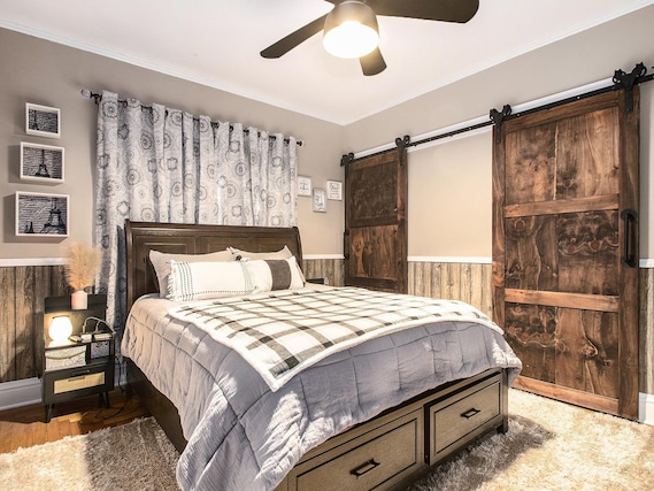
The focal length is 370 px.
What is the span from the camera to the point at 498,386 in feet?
7.05

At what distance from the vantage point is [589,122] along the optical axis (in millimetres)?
2620

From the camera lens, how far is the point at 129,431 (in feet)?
7.20

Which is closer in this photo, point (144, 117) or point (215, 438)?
point (215, 438)

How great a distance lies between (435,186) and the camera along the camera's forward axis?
144 inches

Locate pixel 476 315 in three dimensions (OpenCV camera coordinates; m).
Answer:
(0.82, 0.38, 2.05)

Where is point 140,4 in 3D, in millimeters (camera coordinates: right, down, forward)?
(-1219, -1580, 2446)

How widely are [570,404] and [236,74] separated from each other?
3.81m

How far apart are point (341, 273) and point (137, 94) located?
2811mm

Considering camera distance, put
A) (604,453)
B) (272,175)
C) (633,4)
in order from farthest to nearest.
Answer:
(272,175)
(633,4)
(604,453)

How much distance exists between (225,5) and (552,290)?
10.0 feet

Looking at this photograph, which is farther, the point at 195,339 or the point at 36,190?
the point at 36,190

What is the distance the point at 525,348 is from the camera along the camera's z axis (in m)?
2.96

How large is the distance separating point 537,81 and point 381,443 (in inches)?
114

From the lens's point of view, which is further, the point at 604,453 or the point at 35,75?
the point at 35,75

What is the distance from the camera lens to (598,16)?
2579 millimetres

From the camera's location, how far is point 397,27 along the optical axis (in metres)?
2.70

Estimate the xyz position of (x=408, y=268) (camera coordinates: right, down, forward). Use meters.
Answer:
(0.85, 0.24, 3.92)

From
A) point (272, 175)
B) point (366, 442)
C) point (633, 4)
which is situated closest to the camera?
point (366, 442)

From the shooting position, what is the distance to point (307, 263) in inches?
168

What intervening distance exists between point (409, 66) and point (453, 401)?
2.77 meters

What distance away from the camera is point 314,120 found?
14.3 ft

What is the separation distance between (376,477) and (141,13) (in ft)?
10.1
